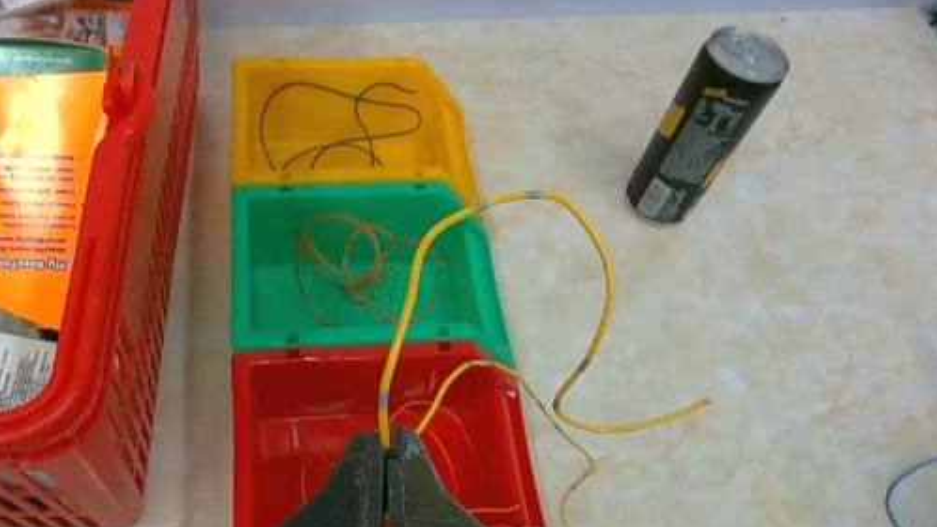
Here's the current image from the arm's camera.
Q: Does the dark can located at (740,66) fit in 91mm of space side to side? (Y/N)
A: Y
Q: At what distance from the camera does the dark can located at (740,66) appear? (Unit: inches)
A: 18.6
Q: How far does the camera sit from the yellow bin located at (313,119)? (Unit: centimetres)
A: 56.9
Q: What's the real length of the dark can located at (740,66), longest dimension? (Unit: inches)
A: 5.8
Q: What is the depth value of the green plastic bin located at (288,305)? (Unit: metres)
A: 0.523
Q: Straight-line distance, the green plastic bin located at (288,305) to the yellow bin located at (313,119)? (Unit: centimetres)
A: 15.5
